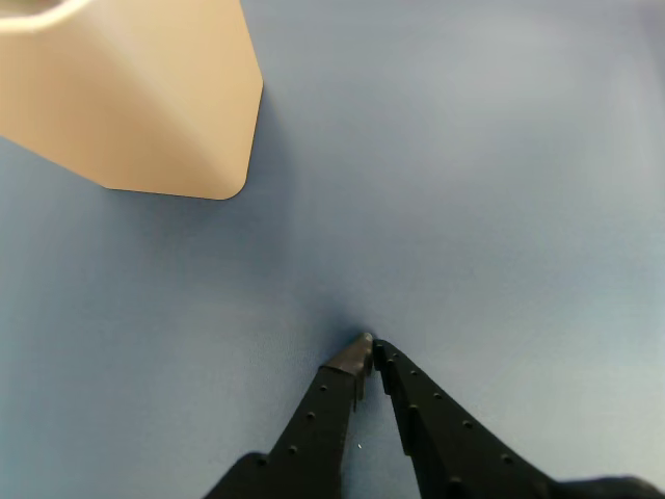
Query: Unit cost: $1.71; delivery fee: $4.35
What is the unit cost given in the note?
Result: $1.71
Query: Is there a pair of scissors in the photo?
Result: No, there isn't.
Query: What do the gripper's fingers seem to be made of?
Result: They seem to be made of dark metal or hard plastic.
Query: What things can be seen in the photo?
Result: A tan, angular object with a pale rim and a dark two-fingered gripper are in view over a blue-grey surface.
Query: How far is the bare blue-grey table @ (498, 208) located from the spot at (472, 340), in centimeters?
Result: 6.9 centimetres
